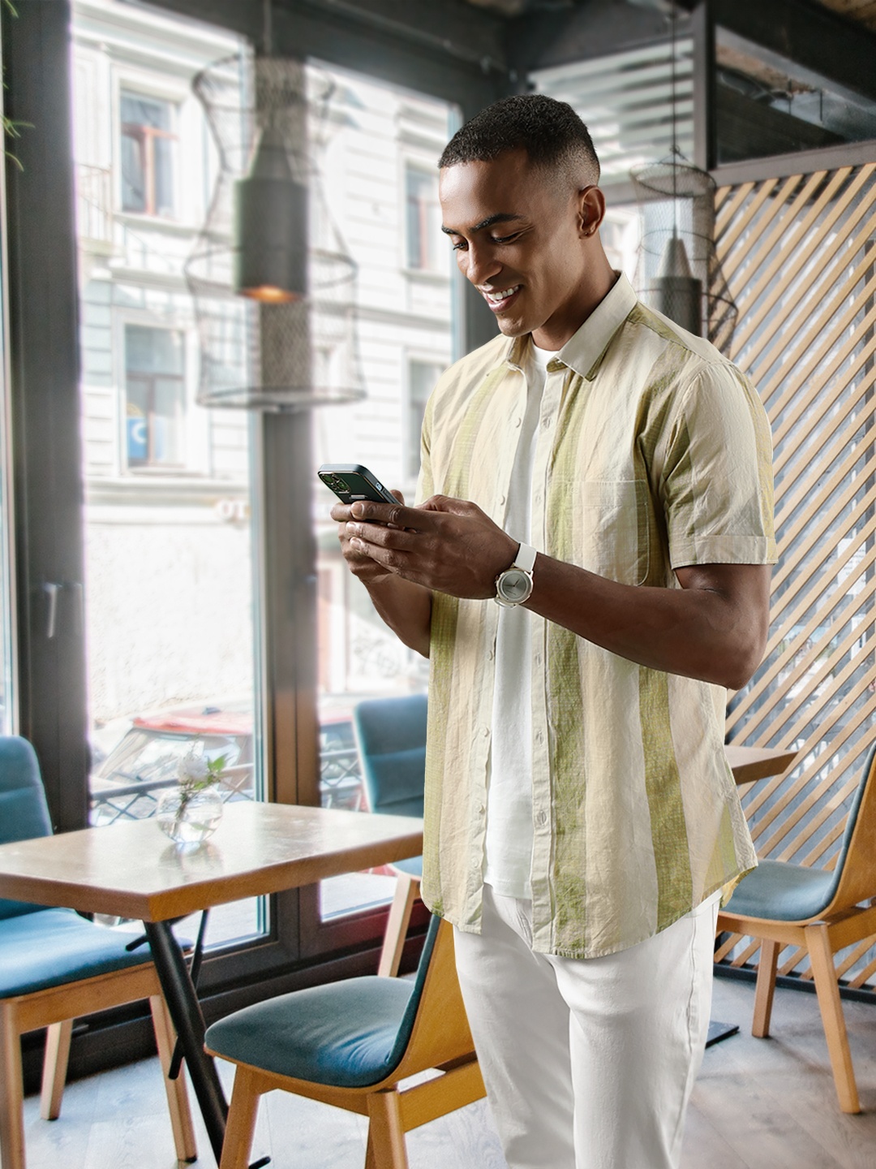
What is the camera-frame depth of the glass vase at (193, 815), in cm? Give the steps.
Edge pixels: (155, 814), (222, 814)
Physical size across the line of sight: about 13.0 cm
Apparent size = 222 - 155 = 67 px
Focal length: about 1220 px
Depth = focal length * physical size / apparent size = 1220 * 13.0 / 67 = 236.7 cm
